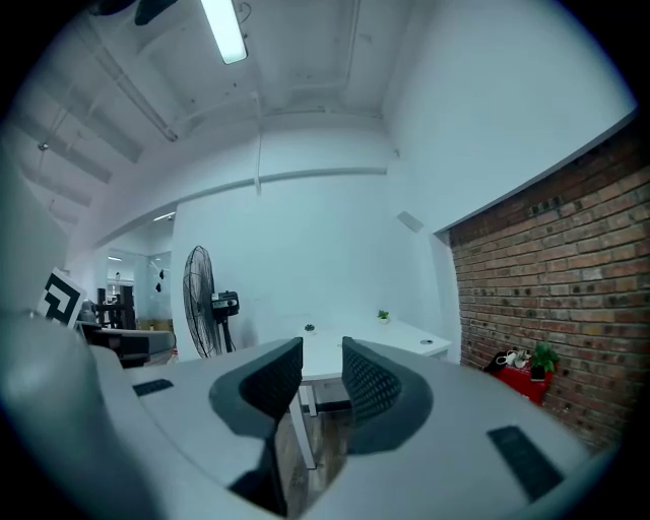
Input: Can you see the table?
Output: Yes.
